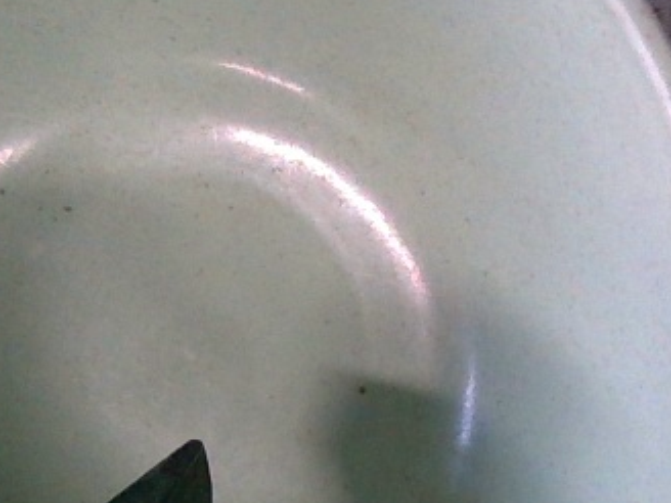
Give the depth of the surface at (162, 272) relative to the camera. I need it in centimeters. 13 centimeters
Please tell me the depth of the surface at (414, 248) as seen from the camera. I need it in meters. 0.12 meters
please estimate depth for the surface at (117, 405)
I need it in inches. 5 inches
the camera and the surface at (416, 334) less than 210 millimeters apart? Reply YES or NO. YES
